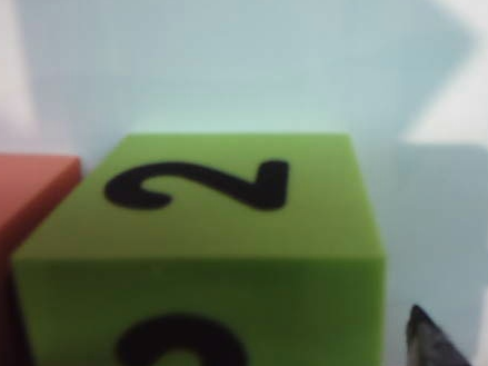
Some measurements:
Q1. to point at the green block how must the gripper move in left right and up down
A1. Left by 0.002 metres, up by 0.032 metres.

